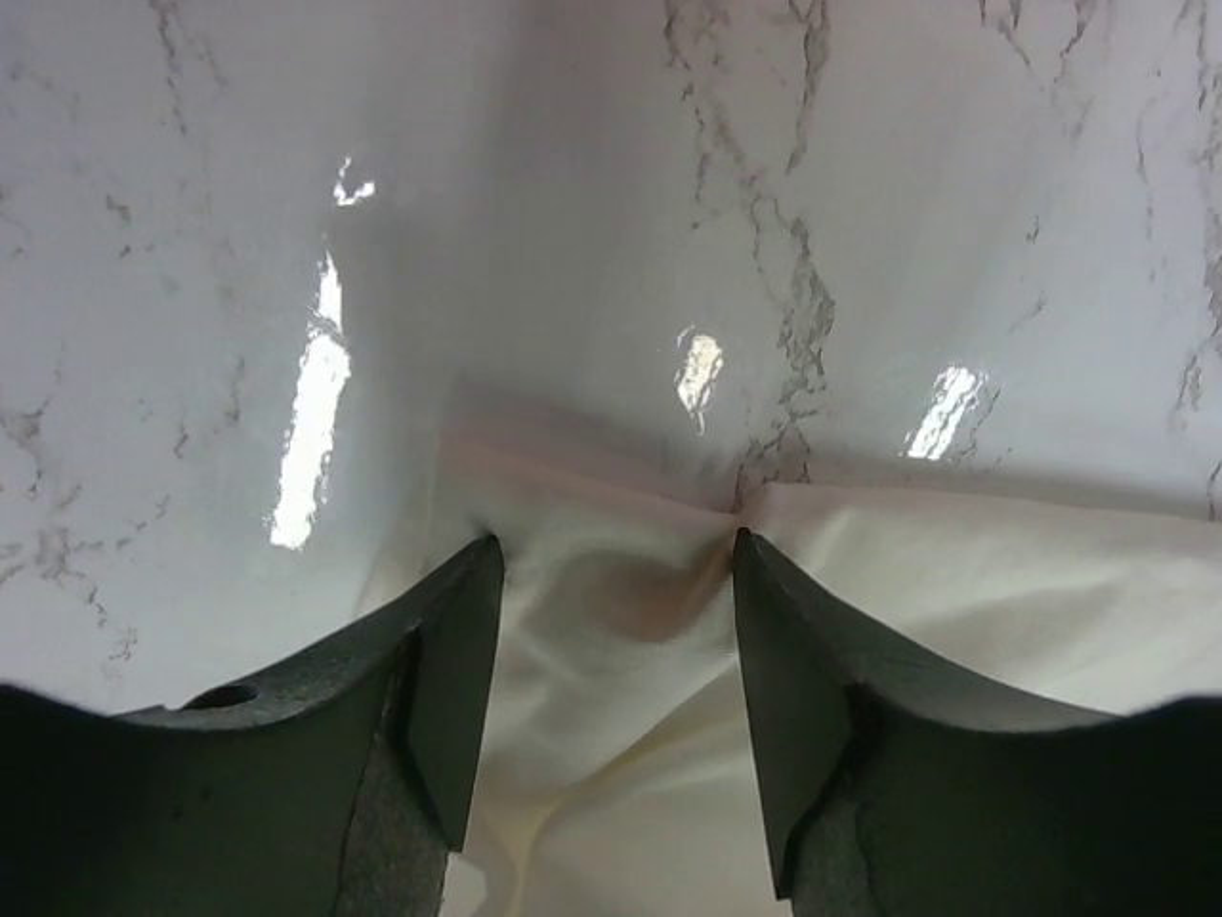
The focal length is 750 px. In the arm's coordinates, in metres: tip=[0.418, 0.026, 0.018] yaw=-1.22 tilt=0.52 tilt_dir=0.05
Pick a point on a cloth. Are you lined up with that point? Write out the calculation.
Cloth: pixel (617, 801)
Going straight down, the gripper lands at: (613, 555)
Offset right in the picture ≈ 0.000 m
Offset up in the picture ≈ -0.062 m
Picture right, in the arm's axes = (cos(yaw), sin(yaw)) = (cos(-1.22), sin(-1.22)) = (0.344, -0.939)
Picture up, in the arm's axes = (-sin(yaw), cos(yaw)) = (0.939, 0.344)
Move = offset right * picture right + offset up * picture up = 0.000 * (0.344, -0.939) + (-0.062) * (0.939, 0.344) = (-0.058, -0.021) m
New position = tip + move = (0.418, 0.026) + (-0.058, -0.021) = (0.360, 0.005) m
Length of the move = sqrt((-0.058)^2 + (-0.021)^2) = 0.062 m
Lined up (within 0.02 m)? 0.062 >= 0.02, so no
